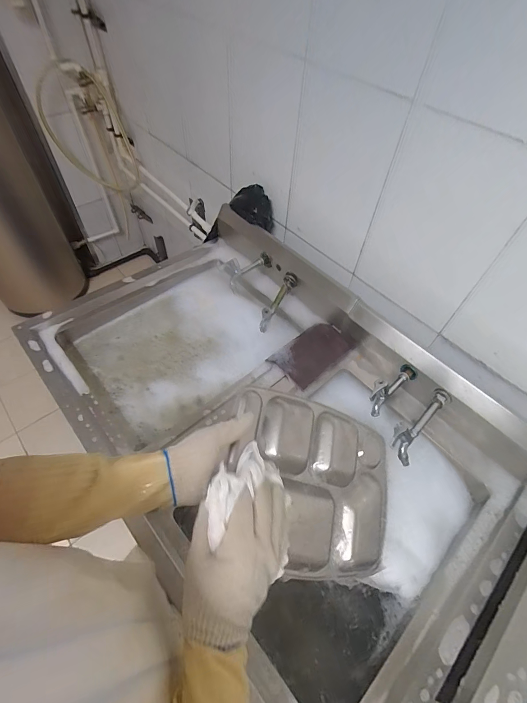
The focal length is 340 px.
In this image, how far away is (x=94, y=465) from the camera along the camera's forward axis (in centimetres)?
42.0

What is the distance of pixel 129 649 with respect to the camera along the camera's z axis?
1.017 ft

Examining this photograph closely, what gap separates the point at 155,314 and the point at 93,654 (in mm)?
886

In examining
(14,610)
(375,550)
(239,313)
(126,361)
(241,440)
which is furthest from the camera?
(239,313)

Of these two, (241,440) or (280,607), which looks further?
(280,607)

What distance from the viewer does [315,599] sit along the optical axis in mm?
696

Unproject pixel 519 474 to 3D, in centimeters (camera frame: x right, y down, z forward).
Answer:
(60.9, 29.4, 80.7)

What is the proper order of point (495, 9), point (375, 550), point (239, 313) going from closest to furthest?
point (375, 550) < point (495, 9) < point (239, 313)

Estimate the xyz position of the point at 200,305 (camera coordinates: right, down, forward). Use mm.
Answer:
(-207, -153, 1102)

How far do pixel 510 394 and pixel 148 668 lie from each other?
938 millimetres

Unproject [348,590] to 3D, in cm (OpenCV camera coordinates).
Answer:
(17.7, 49.6, 70.3)

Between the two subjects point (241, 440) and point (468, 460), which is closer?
point (241, 440)

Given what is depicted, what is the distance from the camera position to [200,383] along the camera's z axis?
0.936 metres

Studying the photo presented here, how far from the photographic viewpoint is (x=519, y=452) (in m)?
0.806

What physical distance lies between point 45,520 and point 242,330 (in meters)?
0.725

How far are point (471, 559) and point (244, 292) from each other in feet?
2.873

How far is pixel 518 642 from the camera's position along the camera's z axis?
542mm

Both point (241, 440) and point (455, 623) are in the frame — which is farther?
point (455, 623)

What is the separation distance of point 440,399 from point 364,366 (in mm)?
223

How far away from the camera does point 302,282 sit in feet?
3.532

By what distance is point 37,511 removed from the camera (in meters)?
0.377

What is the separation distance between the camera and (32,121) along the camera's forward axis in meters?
1.379

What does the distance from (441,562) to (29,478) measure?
2.585 feet
